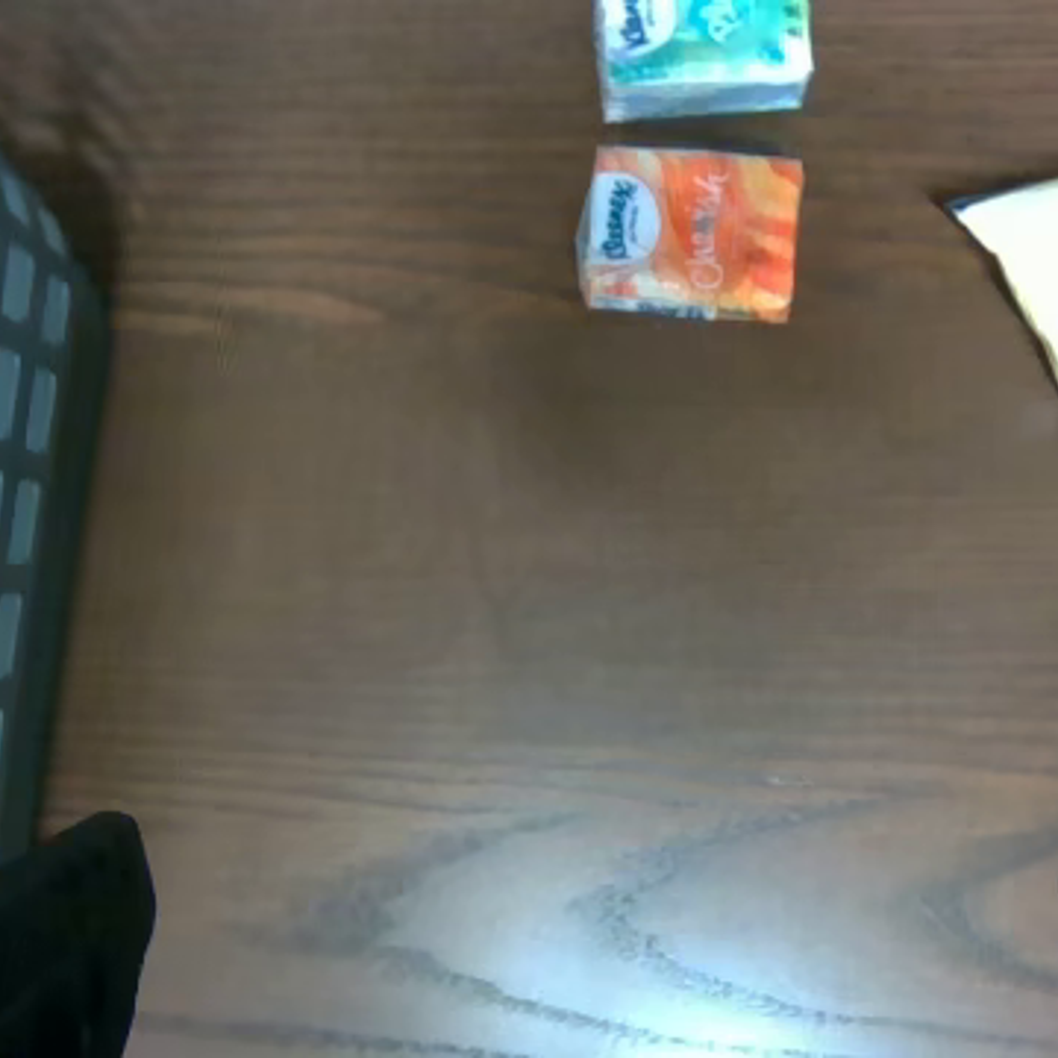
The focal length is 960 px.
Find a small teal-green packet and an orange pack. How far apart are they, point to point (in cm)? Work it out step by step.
Small teal-green packet: at (697, 57), depth ≈ 33.3 cm
Orange pack: at (692, 210), depth ≈ 32.8 cm
Offset in the image plane ≈ 5.6 cm
Depth offset = 33.3 − 32.8 = 0.5 cm
Distance = √(offset in the image plane² + depth offset²) = √(5.6² + 0.5²) = 5.6 cm
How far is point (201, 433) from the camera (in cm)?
35.5
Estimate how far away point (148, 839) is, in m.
0.340
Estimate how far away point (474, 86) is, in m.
0.366
